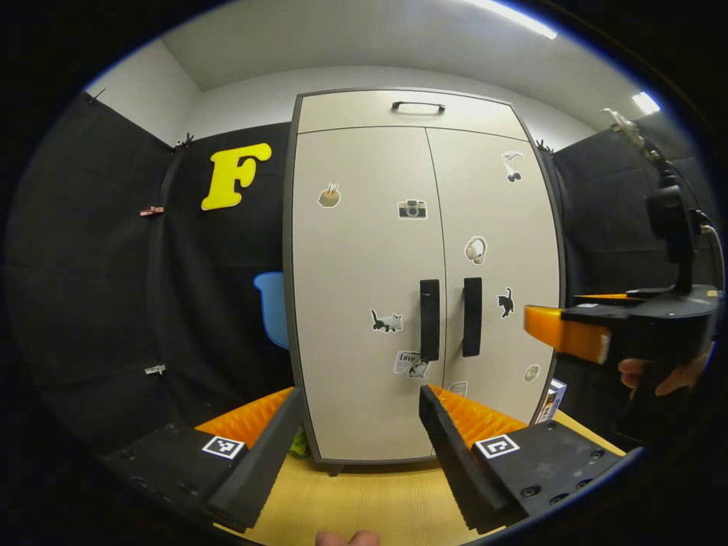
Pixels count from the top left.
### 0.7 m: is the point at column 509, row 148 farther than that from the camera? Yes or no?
No

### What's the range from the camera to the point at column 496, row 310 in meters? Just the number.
0.378

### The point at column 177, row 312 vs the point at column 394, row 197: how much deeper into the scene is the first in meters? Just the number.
0.348

